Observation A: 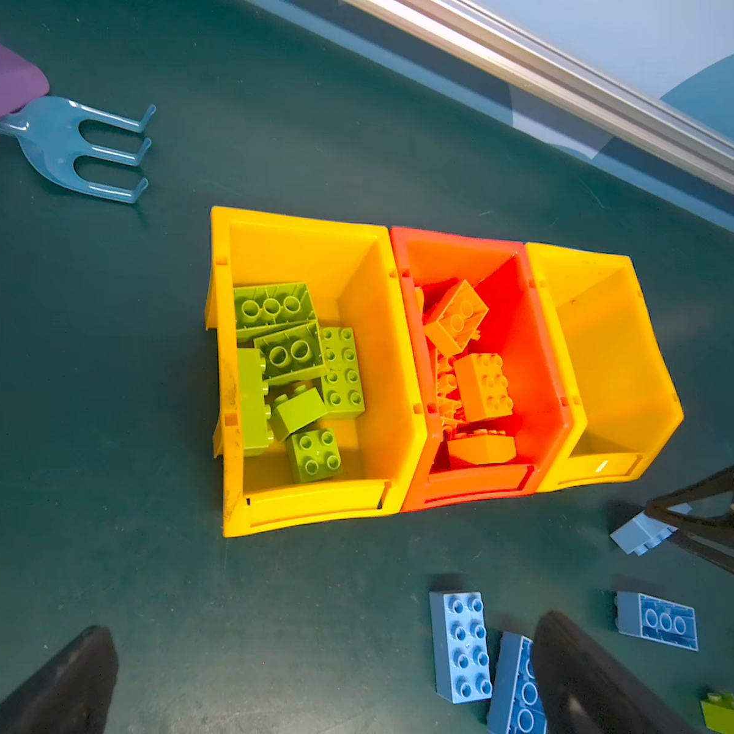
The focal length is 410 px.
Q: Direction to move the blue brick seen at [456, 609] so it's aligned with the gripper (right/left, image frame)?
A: left
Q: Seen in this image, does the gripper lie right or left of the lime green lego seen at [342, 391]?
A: left
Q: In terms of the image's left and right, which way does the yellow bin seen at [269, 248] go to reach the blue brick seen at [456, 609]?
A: right
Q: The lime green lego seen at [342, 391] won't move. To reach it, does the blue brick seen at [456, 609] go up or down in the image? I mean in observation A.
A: up
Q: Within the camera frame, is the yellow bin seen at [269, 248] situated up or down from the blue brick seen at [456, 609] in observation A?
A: up
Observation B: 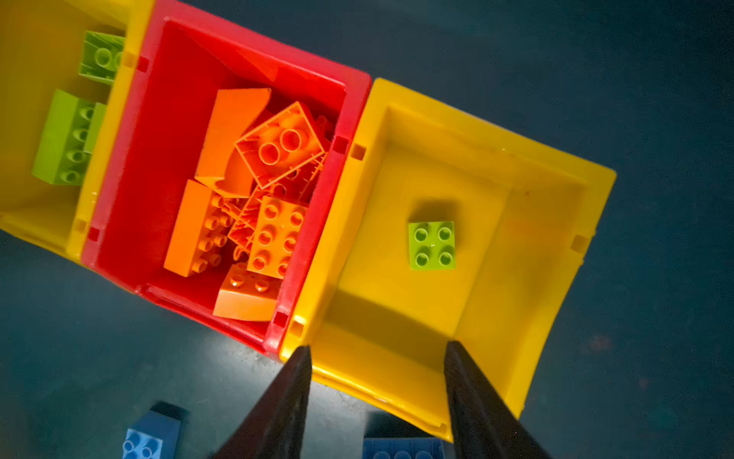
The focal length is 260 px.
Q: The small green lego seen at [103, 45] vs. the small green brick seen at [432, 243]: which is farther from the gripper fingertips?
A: the small green lego
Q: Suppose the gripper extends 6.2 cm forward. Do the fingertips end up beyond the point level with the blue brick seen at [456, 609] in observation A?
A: no
